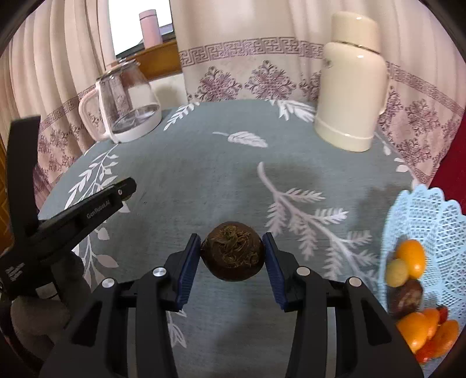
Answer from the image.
[request] Would the brown bulb make it through a 20 millimetres-wide passage?
A) No B) Yes
[reply] A) No
[request] So how far away from us is the brown bulb in this picture?
A) 231 millimetres B) 101 millimetres C) 152 millimetres
[reply] B) 101 millimetres
